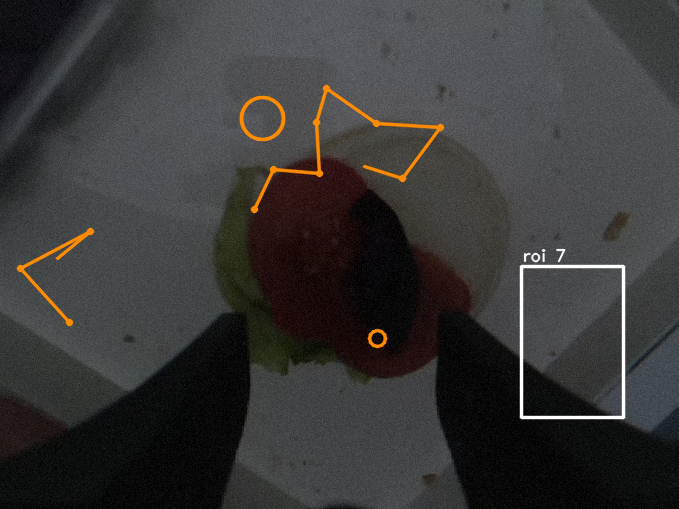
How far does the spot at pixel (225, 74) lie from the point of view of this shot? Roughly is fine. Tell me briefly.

It's about 185 mm away.

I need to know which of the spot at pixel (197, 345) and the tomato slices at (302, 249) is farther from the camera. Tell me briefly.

The tomato slices at (302, 249) is the more distant one.

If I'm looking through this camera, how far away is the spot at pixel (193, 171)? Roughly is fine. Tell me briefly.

About 195 mm from the camera.

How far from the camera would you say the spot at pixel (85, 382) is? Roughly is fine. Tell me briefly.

Estimated at 212 mm.

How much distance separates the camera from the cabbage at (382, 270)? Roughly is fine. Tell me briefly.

I'd estimate 170 mm.

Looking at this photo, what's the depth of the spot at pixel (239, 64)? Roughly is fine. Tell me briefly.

About 185 mm.

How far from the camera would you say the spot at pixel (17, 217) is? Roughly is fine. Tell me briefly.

194 mm or so.

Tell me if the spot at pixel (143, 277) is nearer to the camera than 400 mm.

yes

